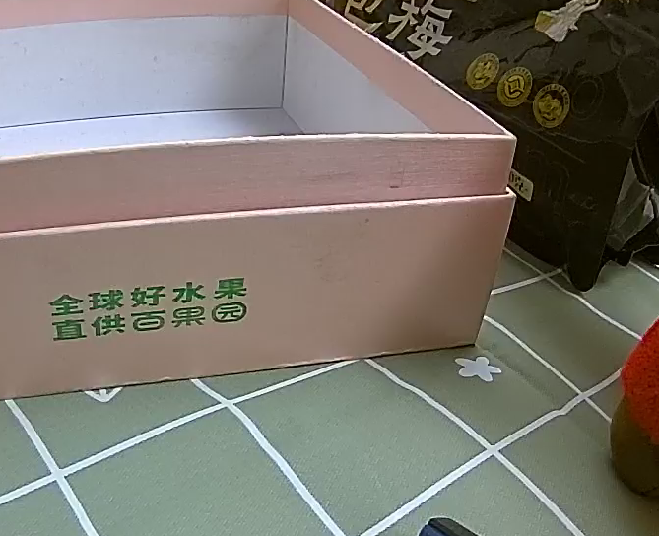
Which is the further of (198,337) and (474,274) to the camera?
(474,274)

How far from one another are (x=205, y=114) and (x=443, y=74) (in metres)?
0.119

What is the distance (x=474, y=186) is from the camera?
190mm

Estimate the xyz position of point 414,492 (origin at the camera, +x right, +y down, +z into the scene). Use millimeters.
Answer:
(21, 52, 167)

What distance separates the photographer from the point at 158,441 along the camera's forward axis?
169 millimetres

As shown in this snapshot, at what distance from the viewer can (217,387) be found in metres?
0.189

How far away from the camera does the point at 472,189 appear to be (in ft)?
0.625

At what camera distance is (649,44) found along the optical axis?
8.86 inches

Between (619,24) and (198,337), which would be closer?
(198,337)

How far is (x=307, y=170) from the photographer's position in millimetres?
171

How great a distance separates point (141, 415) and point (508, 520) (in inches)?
3.69

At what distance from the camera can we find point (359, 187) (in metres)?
0.178

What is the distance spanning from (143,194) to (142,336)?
0.127 ft

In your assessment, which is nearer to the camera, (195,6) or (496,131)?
(496,131)

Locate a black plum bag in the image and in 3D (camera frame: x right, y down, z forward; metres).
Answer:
(520,32), at (0.076, -0.090, 0.268)

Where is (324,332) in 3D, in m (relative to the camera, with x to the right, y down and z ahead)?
(-0.001, 0.017, 0.197)

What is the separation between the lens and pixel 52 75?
12.44 inches

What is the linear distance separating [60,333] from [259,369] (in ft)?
0.181
